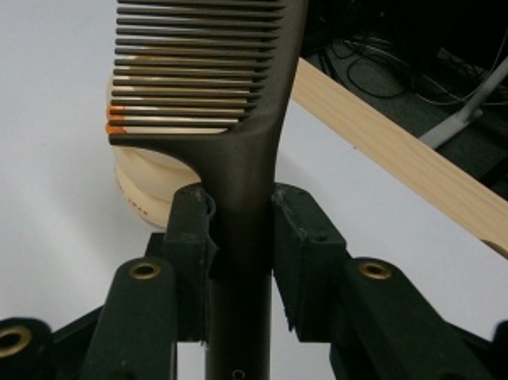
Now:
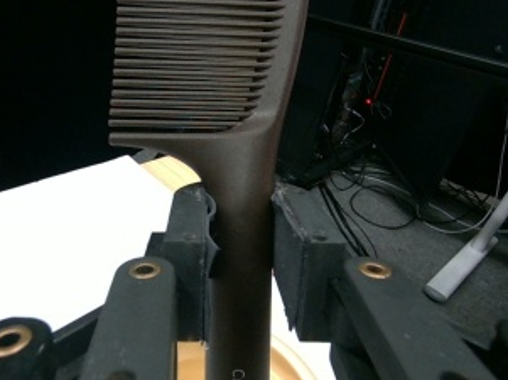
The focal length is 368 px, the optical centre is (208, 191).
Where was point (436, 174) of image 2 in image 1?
[436, 45]
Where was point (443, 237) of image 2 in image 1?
[431, 108]
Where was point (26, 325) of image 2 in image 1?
on the gripper
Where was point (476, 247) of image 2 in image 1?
[460, 117]
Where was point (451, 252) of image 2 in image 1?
[435, 122]
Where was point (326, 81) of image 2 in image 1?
out of view
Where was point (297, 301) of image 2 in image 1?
on the gripper
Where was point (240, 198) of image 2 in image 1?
moved
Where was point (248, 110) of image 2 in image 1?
moved
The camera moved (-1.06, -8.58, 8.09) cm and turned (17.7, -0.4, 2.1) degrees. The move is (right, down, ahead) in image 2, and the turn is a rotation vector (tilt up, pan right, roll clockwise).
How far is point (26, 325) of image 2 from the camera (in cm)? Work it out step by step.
Match in image 1: it moves with the camera, so can't triangulate
Depth ≈ 6.1 cm
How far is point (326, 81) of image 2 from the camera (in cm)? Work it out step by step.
Match in image 1: out of view, so can't triangulate
Depth ≈ 141.9 cm
